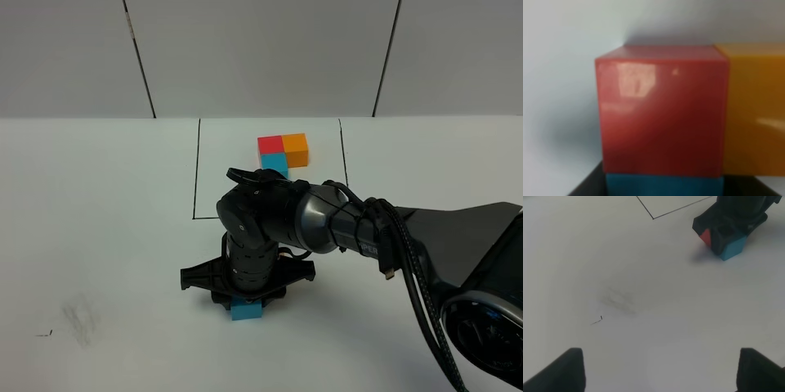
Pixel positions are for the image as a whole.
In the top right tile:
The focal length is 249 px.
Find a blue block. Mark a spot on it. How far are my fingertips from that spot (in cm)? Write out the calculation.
Where the fingertips would meet: at (660, 160), depth ≈ 12.0 cm
Blue block: at (664, 186), depth ≈ 8.8 cm
Forward = object depth - fingertip depth = 8.8 - 12.0 = -3.2 cm
Right of the fingertips ≈ 0.1 cm
Down from the fingertips ≈ 0.1 cm
Total distance = sqrt(forward^2 + right^2 + down^2) = sqrt((-3.2)^2 + 0.1^2 + 0.1^2) = 3.2 cm
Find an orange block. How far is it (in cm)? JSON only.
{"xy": [752, 110], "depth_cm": 8.0}
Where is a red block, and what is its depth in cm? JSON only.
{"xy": [662, 122], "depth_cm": 8.1}
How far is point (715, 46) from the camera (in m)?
0.100
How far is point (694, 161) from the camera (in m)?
0.084
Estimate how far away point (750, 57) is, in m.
0.074
